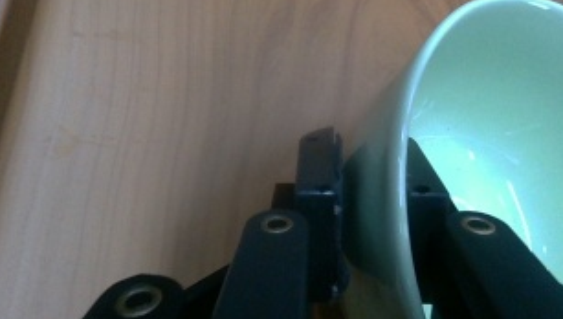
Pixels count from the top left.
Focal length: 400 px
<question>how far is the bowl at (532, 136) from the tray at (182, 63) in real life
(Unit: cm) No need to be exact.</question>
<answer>13 centimetres</answer>
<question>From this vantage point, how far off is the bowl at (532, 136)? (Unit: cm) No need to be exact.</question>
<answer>14 centimetres</answer>
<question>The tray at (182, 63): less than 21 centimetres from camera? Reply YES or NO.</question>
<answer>YES</answer>
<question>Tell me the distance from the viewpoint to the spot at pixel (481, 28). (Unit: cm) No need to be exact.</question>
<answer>10 centimetres</answer>
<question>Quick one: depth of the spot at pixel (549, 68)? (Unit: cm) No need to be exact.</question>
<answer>12 centimetres</answer>
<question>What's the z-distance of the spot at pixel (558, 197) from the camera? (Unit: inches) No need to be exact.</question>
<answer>5 inches</answer>
